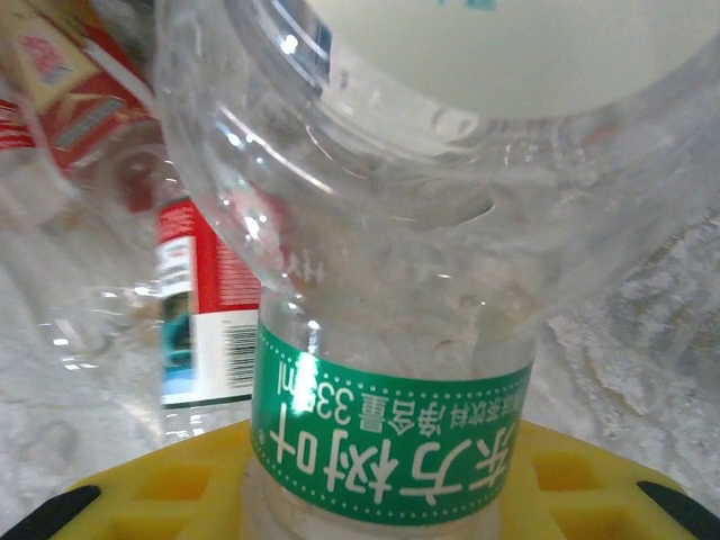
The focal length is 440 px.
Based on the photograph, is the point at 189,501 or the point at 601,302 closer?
the point at 189,501

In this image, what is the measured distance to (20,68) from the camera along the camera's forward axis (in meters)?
0.221

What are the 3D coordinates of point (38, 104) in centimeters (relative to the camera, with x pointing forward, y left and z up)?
(21.4, 15.9, 8.2)

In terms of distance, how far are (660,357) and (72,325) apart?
0.324 metres

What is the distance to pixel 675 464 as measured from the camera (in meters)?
0.204

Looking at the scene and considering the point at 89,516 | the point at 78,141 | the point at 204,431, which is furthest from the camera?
the point at 78,141

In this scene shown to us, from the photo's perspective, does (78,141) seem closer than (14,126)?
Yes

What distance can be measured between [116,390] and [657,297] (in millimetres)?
296

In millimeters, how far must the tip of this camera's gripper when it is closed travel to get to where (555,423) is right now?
159

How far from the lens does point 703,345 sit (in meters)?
0.212

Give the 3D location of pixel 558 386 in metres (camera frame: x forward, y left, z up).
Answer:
(0.217, -0.098, -0.058)

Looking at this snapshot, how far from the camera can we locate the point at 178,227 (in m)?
0.193

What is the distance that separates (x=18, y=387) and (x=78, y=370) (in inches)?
1.55

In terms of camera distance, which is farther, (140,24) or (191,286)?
(140,24)

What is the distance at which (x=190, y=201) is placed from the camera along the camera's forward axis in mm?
195

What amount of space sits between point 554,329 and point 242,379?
0.154 meters

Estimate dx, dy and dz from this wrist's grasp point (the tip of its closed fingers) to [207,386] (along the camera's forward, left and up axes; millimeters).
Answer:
(84, 63, -11)

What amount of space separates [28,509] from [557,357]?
0.299m

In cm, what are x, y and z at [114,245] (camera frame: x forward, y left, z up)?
(26.7, 15.1, 1.5)

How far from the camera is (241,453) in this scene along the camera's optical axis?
73 millimetres

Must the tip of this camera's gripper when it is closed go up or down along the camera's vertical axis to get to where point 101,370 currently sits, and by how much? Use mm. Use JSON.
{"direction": "down", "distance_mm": 23}

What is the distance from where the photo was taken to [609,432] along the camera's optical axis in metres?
0.210

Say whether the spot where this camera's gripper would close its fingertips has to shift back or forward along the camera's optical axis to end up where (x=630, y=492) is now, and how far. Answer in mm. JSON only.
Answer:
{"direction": "back", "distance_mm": 34}

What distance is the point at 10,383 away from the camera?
259 millimetres

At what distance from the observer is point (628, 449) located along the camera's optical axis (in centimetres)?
20.8

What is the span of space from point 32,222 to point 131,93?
125mm

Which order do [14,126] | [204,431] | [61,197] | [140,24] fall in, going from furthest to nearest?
[140,24] > [61,197] > [14,126] > [204,431]
